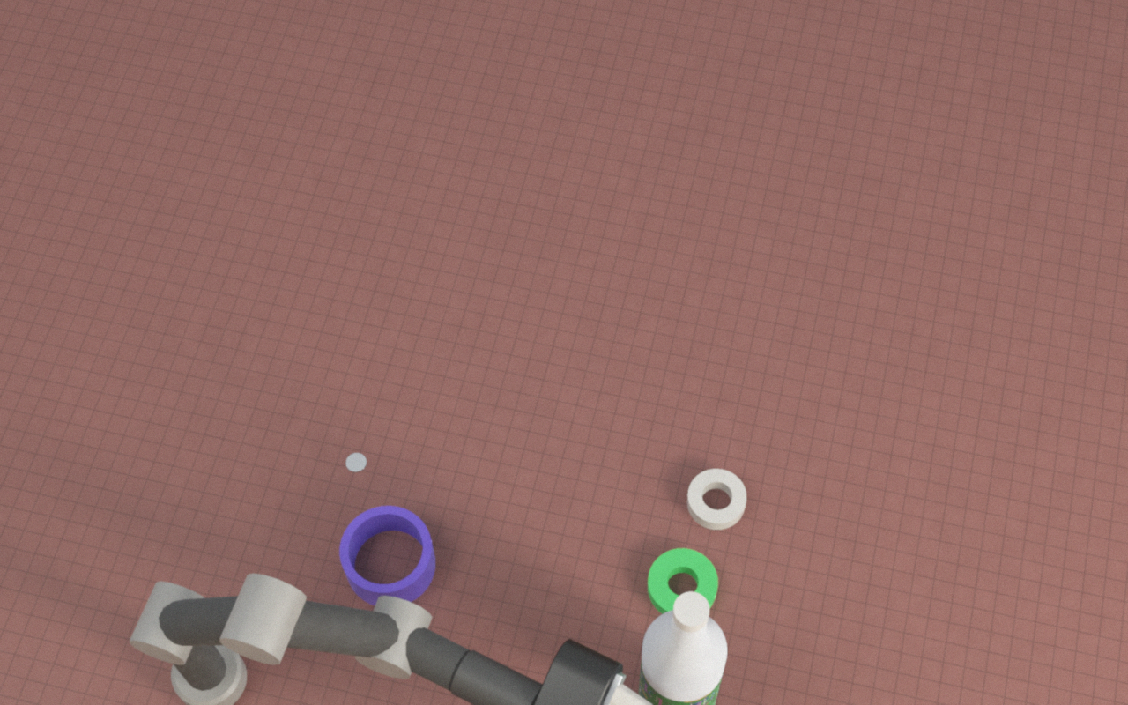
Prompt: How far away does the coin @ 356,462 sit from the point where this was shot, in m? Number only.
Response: 1.77

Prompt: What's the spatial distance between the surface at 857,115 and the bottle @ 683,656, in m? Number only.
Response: 0.80

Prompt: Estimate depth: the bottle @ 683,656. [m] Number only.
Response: 1.43

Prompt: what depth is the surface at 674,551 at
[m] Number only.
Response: 1.70

